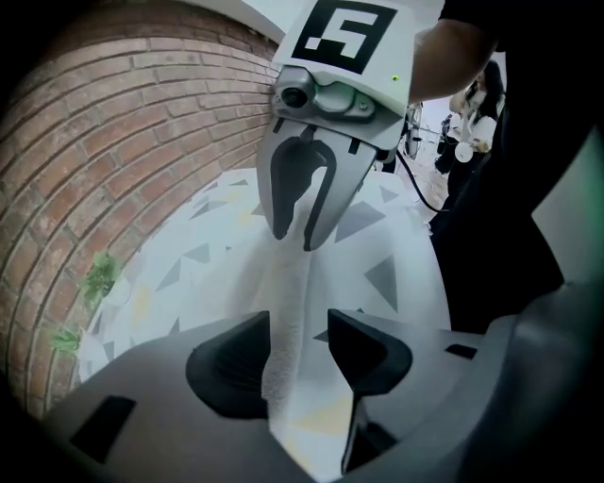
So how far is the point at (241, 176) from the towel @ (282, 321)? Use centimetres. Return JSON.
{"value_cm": 45.7}
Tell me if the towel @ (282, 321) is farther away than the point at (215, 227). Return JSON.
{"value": false}
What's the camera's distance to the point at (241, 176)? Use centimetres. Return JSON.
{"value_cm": 43.3}
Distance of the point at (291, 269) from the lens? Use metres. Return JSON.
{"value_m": 0.182}
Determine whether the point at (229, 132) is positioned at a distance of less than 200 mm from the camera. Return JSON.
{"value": false}
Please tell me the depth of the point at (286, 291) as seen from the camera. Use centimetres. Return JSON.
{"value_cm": 16.2}
